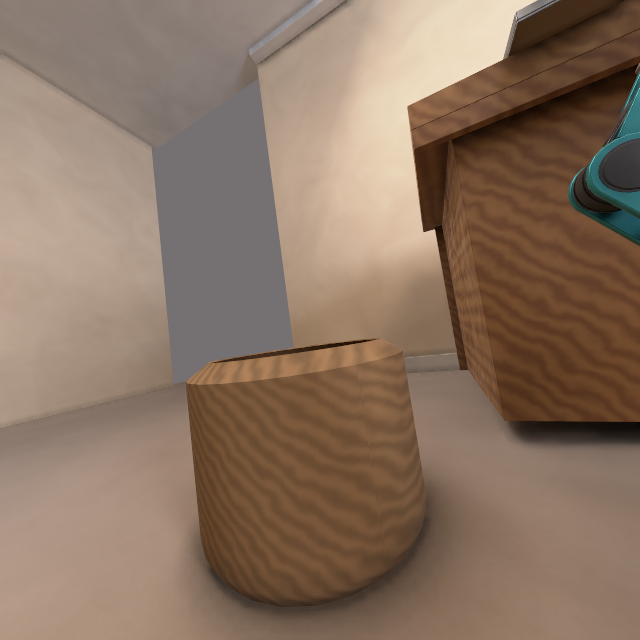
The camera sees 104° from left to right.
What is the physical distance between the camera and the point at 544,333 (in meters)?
0.499

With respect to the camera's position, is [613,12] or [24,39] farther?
[24,39]

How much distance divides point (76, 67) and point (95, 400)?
8.475 feet

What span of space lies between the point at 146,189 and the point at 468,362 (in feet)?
10.720

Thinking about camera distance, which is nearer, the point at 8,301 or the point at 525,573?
the point at 525,573

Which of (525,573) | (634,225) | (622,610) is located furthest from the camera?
(634,225)

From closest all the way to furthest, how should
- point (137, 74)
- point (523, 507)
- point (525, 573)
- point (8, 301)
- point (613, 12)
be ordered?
point (525, 573) < point (523, 507) < point (613, 12) < point (8, 301) < point (137, 74)

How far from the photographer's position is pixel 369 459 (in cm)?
28.0

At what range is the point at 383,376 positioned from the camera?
1.013 ft

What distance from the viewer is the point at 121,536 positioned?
1.338 feet

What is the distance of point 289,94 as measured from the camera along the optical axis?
1909 mm

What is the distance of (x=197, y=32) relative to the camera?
1816mm

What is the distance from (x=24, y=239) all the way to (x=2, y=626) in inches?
95.07

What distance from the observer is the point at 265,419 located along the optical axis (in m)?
0.268

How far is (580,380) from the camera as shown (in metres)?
0.477

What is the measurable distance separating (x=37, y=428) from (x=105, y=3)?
8.705 feet

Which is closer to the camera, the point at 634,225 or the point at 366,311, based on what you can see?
the point at 634,225

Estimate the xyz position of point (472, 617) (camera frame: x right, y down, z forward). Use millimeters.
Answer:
(142, 277, 232)

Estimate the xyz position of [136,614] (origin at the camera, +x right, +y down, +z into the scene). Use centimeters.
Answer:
(-20.4, 32.8, 27.8)

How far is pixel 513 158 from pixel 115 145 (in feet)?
10.798

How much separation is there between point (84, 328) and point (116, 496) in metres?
2.032

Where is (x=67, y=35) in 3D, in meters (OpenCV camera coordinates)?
(-1.758, -1.981, 1.735)

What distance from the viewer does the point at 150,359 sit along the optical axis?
93.30 inches
